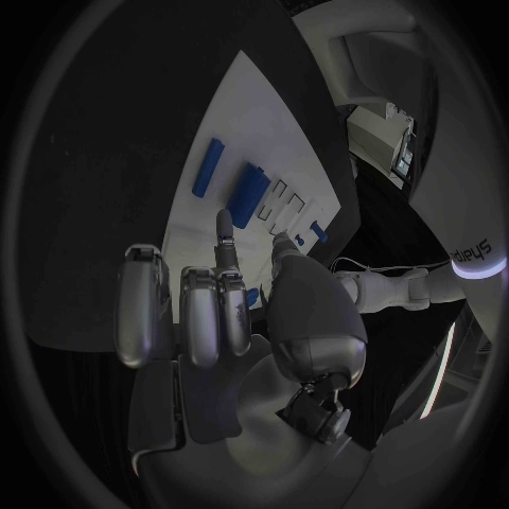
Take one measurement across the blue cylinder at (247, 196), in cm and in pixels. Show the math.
Physical size ~ 2.9 cm
Edges: (234, 190), (258, 202)
Size in pixels = sqrt((258 - 234)**2 + (202 - 190)**2) = 27 px
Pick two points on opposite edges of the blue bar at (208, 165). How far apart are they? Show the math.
Physical size ~ 5.0 cm
Edges: (197, 195), (219, 140)
Size in pixels = sqrt((219 - 197)**2 + (195 - 140)**2) = 59 px
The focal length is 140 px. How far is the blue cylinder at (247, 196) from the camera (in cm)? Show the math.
Distance from the camera = focal length * physical size / size in pixels = 140 * 2.9 / 27 = 15.0 cm
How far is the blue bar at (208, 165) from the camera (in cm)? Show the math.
Distance from the camera = focal length * physical size / size in pixels = 140 * 5.0 / 59 = 11.9 cm
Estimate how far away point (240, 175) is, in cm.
16.6
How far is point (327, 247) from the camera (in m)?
0.489
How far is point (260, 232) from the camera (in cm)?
25.1
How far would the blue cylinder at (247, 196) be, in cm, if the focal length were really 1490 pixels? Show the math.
Distance from the camera = focal length * physical size / size in pixels = 1490 * 2.9 / 27 = 160.0 cm
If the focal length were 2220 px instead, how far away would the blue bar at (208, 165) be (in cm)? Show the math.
Distance from the camera = focal length * physical size / size in pixels = 2220 * 5.0 / 59 = 188.1 cm
